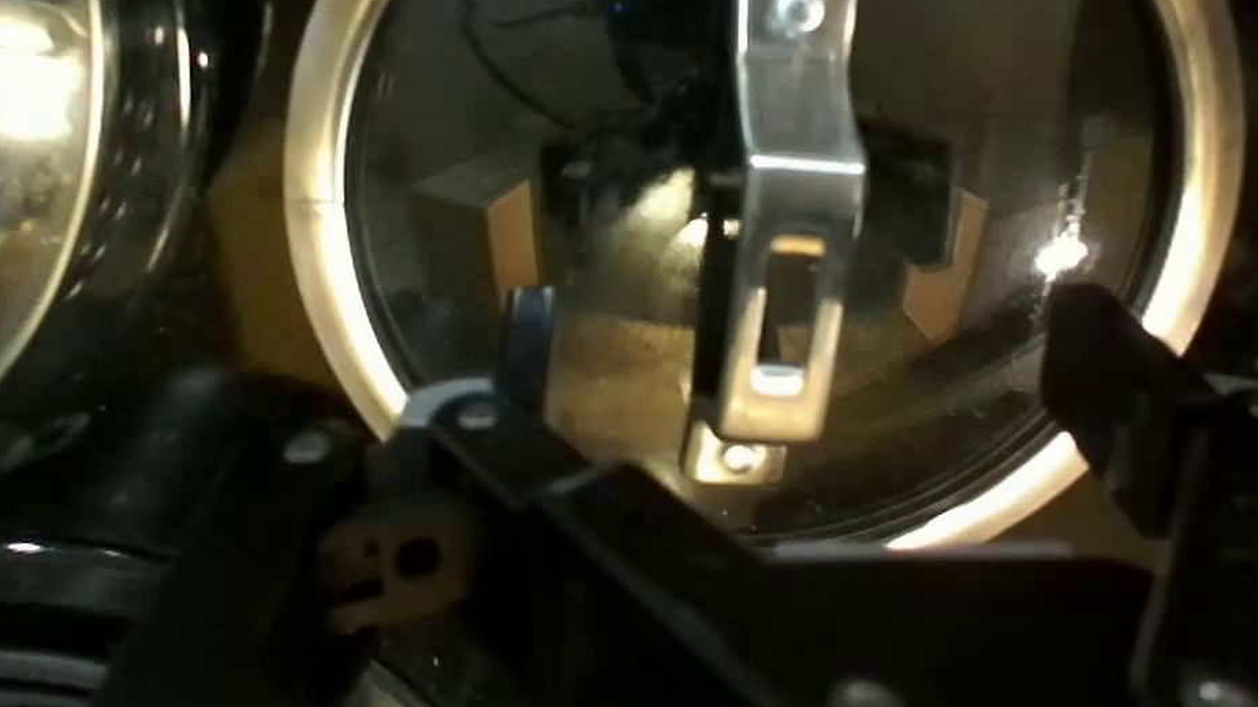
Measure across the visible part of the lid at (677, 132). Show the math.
Actual size ≈ 17.4 cm
Endpoints: (292, 122), (1237, 148)
Size in the image = √((1237 − 292)² + (148 − 122)²) = 945 px
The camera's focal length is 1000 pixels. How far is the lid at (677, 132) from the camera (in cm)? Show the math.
Distance = focal length × actual size ÷ size in the image = 1000 × 17.4 ÷ 945 = 18.4 cm
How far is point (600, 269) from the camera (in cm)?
19.8
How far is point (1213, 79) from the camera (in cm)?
18.1
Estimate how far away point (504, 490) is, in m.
0.102
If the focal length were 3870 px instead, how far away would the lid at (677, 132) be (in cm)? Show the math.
Distance = focal length × actual size ÷ size in the image = 3870 × 17.4 ÷ 945 = 71.3 cm
